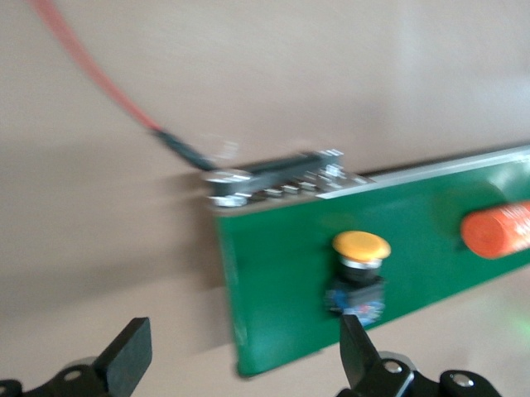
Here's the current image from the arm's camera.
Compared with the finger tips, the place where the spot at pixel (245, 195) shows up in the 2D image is higher.
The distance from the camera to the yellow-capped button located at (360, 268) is 26.7 centimeters.
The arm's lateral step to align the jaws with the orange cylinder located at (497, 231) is 23.4 centimeters to the right.
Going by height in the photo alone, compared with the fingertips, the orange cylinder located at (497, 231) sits higher.
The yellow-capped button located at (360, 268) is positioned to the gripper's right.
